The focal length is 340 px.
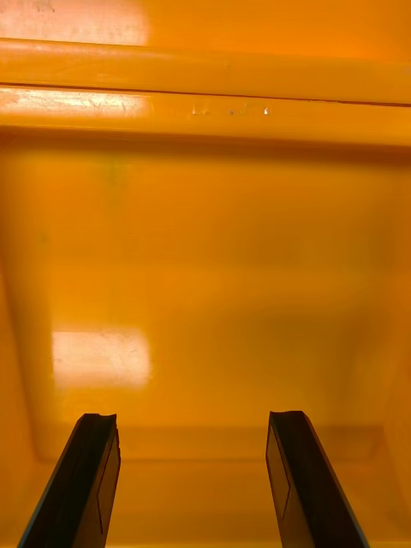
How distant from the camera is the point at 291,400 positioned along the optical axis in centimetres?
27.5

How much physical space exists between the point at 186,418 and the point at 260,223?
0.17 metres

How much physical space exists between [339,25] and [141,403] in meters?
0.29

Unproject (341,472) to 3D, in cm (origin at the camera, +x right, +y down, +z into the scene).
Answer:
(12.7, 18.2, 29.3)

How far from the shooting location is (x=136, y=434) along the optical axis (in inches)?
11.19

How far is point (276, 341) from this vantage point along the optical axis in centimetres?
25.3

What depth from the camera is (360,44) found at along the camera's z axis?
0.18 meters

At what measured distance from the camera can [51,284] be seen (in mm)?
232

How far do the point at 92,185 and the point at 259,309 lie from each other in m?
0.14

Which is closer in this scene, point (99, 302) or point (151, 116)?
point (151, 116)

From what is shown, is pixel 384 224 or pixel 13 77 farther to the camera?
pixel 384 224

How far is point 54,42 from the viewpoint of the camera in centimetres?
12.6

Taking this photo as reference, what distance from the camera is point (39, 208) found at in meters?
0.21

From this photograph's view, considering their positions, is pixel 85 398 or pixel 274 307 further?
pixel 85 398

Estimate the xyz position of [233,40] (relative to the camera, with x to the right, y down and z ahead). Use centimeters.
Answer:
(2.0, -12.3, 18.2)

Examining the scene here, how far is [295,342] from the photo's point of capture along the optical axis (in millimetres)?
254

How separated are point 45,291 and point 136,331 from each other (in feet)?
0.23

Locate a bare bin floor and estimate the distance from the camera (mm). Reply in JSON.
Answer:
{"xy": [214, 282], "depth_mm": 234}
